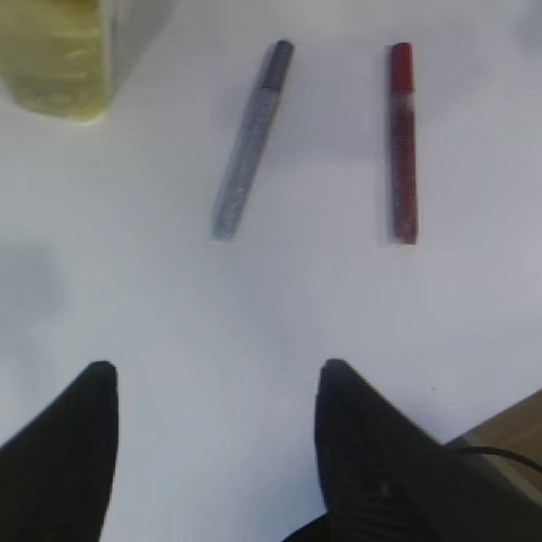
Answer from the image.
If someone blew on the bottle at <45, 44> from the side facing the middle of the photo, which way would it drift in the image, right or left?
Answer:
left
After a quarter turn clockwise, is the bottle at <45, 44> below or above the grey pen at <261, 110>?
Answer:
above
